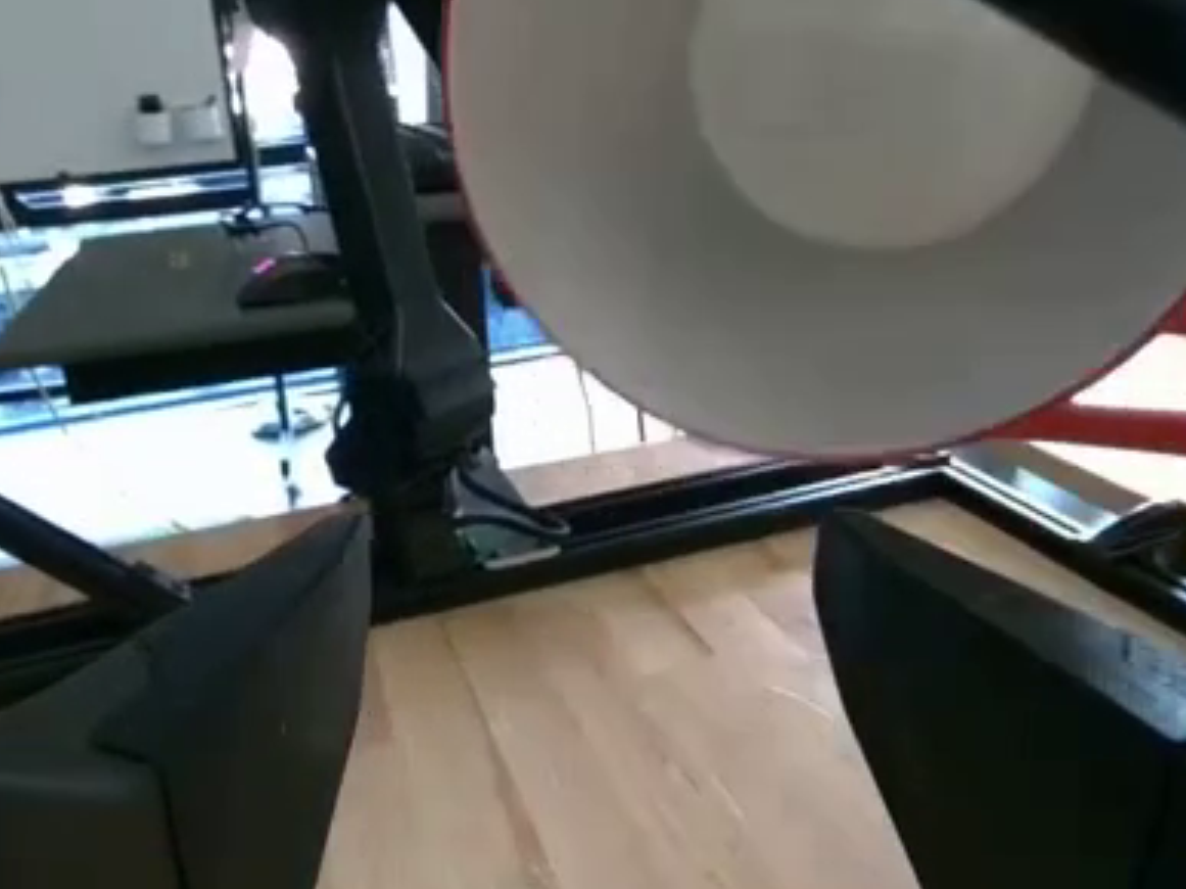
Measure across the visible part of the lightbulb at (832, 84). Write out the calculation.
Actual size: about 6.3 cm
Endpoints: (701, 7), (1017, 194)
Size in the image = sqrt((1017 - 701)^2 + (194 - 7)^2) = 367 px
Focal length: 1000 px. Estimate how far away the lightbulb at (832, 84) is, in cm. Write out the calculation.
Distance = focal length * actual size / size in the image = 1000 * 6.3 / 367 = 17.2 cm
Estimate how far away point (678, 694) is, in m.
0.523
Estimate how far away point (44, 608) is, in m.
0.657
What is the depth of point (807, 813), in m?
0.432
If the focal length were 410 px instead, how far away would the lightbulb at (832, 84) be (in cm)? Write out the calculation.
Distance = focal length * actual size / size in the image = 410 * 6.3 / 367 = 7.0 cm
